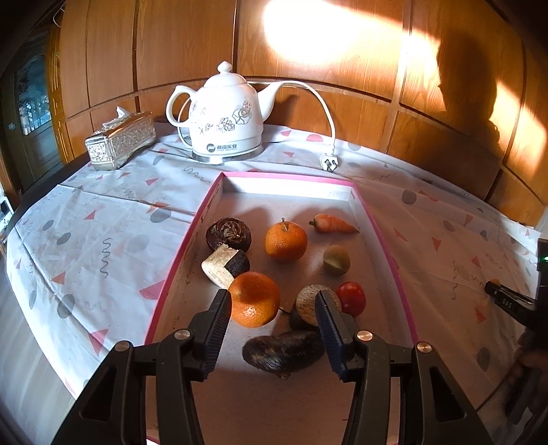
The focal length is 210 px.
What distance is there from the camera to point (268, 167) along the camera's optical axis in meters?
0.340

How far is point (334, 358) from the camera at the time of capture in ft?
0.245

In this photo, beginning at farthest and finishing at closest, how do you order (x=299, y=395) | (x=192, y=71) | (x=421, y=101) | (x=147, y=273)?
(x=192, y=71), (x=421, y=101), (x=147, y=273), (x=299, y=395)

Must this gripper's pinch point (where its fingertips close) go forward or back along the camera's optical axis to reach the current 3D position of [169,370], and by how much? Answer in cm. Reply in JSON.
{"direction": "back", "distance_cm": 7.7}

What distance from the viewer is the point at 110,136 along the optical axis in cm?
32.4

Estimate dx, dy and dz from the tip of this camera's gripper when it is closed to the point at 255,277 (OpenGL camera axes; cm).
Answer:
(-1.1, 0.7, -1.6)

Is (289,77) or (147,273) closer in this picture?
(147,273)

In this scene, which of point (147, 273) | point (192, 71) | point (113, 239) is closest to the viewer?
point (147, 273)

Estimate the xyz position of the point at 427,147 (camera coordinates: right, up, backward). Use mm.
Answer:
(381, 225, -375)

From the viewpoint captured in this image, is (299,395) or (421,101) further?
(421,101)

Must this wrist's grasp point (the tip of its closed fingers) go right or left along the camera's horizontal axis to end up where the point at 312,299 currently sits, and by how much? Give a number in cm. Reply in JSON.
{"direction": "right", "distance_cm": 2.9}

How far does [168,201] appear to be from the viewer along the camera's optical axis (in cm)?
27.4

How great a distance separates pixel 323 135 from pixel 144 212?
0.422 m

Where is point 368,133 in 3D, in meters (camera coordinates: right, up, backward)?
(0.228, 0.249, -0.417)

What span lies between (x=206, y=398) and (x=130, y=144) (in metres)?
0.534

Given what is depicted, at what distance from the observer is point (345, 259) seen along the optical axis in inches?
7.34

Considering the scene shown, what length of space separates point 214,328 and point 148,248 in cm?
17.4

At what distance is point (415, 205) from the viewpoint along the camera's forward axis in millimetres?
315

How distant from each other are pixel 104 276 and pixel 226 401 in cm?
17.9

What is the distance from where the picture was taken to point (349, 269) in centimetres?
20.0

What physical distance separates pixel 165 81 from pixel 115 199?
43.7 cm

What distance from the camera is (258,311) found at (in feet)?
0.430

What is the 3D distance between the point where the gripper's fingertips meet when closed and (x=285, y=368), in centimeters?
4.9

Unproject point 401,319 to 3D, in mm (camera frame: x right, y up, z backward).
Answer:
(105, -65, -138)

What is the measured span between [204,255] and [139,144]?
17.13 inches

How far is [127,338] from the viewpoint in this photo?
0.132m

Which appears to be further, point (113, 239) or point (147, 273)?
point (113, 239)
